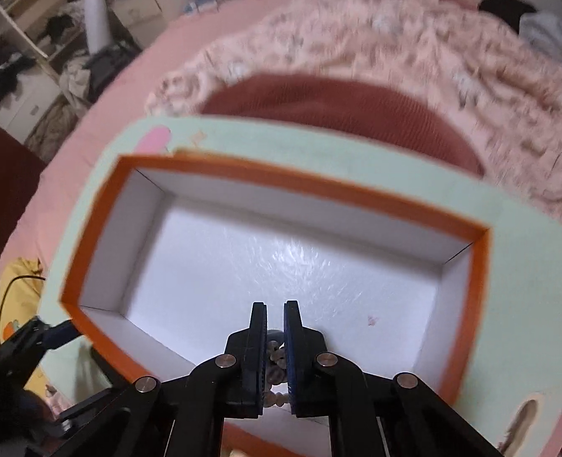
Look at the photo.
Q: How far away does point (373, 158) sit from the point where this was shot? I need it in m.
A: about 0.19 meters
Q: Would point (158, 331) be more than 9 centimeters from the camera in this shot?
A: yes
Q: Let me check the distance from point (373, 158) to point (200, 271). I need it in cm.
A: about 16 centimeters
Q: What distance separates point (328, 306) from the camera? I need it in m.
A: about 0.16 meters
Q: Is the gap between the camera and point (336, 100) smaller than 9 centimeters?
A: no
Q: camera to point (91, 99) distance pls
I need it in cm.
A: about 119 centimeters
